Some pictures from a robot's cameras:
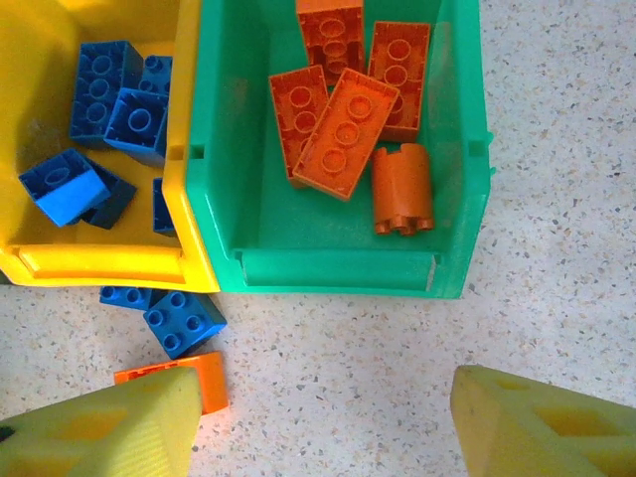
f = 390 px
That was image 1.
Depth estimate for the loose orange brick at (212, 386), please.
21 centimeters
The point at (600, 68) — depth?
22 centimeters
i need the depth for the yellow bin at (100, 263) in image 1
20 centimeters
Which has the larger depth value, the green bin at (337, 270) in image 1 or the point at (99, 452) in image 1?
the green bin at (337, 270) in image 1
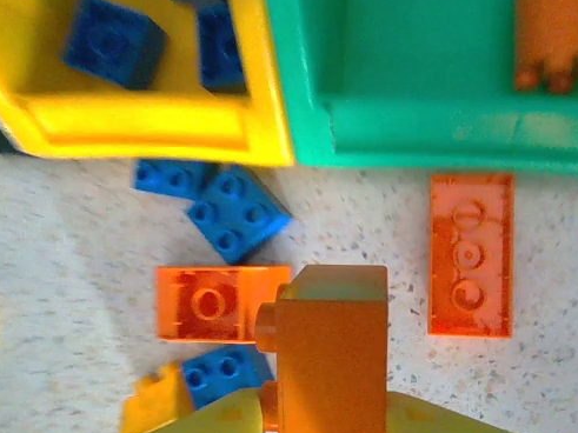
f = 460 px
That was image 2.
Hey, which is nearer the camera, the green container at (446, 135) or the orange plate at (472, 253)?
the green container
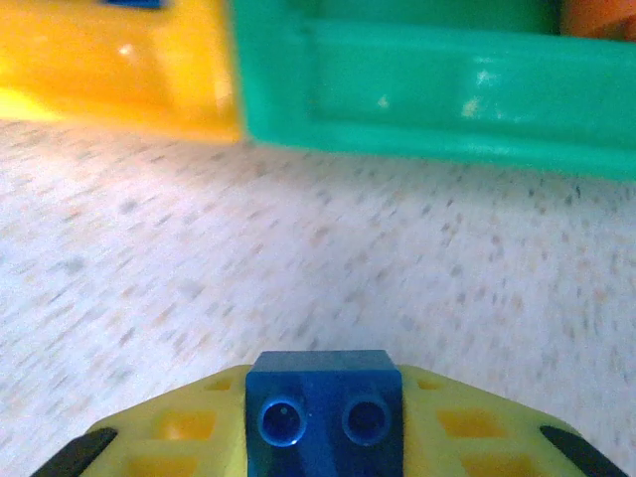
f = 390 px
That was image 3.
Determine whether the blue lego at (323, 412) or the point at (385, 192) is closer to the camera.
the blue lego at (323, 412)
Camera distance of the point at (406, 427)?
7 centimeters
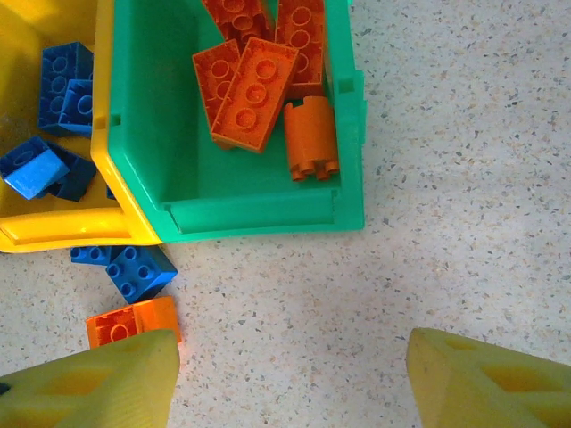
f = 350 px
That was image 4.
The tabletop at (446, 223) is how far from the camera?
20 centimeters
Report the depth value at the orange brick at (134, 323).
22 centimeters
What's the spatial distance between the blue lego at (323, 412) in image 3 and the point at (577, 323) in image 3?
9 centimeters
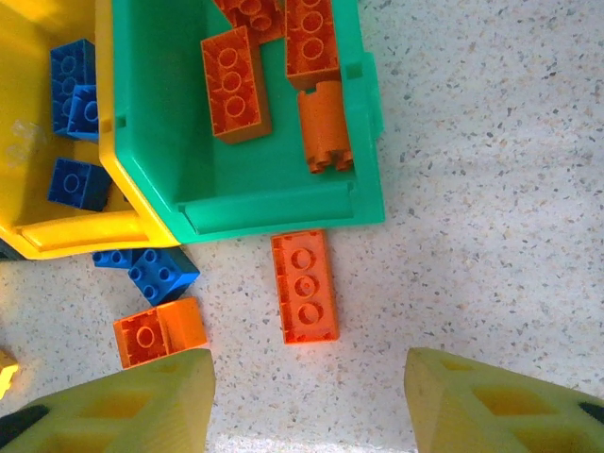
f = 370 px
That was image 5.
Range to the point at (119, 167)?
18 centimeters
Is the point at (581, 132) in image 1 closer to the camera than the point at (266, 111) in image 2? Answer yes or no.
no
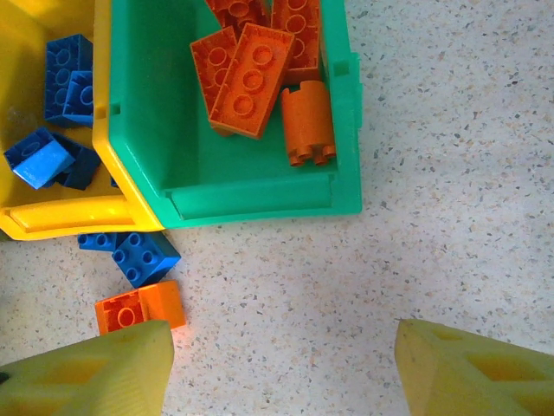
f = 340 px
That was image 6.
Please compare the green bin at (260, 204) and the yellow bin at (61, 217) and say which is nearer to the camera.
the green bin
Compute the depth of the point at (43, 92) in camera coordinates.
26 centimeters
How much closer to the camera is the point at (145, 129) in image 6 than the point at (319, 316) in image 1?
4 centimeters
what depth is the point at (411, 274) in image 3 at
12 centimeters
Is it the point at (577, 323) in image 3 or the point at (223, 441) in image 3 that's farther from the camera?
the point at (577, 323) in image 3
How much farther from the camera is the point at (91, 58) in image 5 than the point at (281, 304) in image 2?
19 centimeters
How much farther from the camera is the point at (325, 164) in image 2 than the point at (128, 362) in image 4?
10 centimeters
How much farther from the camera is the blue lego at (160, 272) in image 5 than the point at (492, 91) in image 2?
5 centimeters
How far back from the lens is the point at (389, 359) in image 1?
21 centimeters
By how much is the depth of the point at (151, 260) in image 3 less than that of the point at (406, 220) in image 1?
7 centimeters
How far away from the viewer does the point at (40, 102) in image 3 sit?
9 centimeters
